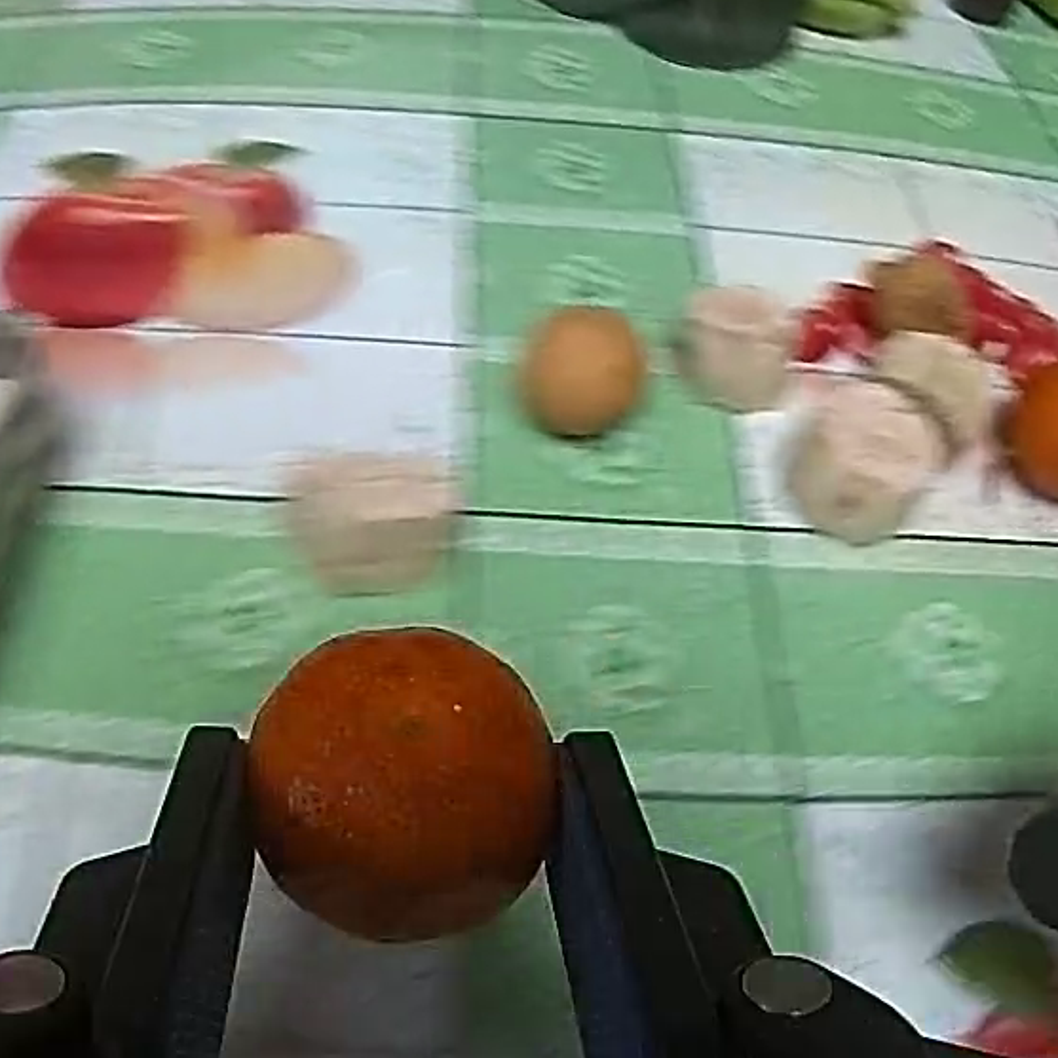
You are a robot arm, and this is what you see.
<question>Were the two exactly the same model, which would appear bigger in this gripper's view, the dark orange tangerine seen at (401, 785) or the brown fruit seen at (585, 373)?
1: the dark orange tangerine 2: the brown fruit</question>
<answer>1</answer>
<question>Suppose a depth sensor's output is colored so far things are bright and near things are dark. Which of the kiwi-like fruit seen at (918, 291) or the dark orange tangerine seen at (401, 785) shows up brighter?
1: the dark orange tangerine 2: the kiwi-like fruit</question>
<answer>2</answer>
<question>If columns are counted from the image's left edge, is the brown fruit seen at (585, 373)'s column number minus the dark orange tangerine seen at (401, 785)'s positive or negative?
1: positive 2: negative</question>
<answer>1</answer>
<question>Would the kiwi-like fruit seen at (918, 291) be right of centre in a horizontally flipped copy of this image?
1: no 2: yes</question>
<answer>1</answer>
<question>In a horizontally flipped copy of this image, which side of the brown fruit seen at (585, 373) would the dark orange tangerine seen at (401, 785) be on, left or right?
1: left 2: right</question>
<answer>2</answer>
